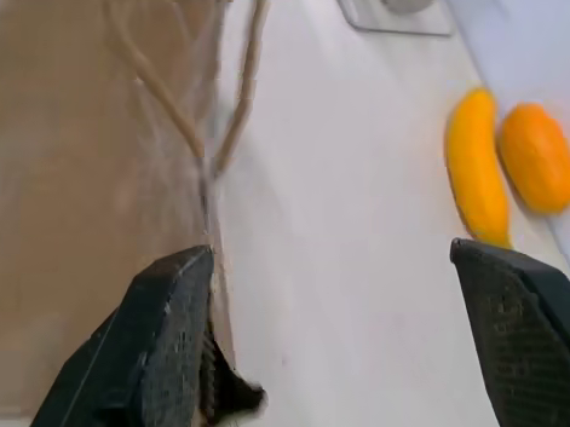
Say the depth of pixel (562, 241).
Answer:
About 48.3 centimetres.
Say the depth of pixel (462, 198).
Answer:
About 40.1 centimetres.
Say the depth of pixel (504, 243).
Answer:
About 40.3 centimetres.
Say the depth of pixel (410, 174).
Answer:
About 39.5 centimetres.
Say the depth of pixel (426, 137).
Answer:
About 42.7 centimetres.
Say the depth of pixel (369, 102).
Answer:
About 39.6 centimetres.
